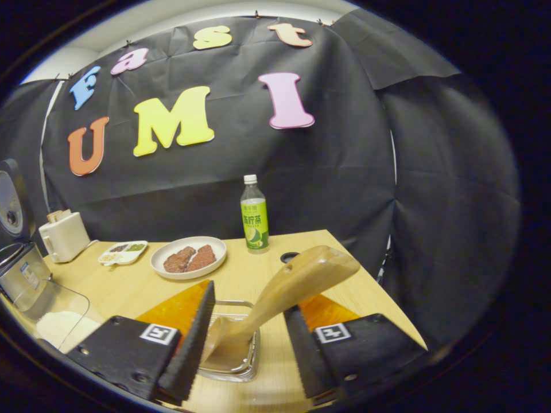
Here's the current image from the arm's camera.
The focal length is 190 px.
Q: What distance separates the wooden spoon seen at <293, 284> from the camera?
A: 8.9 cm
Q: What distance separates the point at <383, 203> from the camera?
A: 73.1 cm
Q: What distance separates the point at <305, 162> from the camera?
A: 66.8 cm
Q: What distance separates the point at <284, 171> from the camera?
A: 66.8 cm
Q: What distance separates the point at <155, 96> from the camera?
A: 53.2 cm
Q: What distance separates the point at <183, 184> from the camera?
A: 63.0 cm
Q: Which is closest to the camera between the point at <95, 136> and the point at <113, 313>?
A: the point at <113, 313>
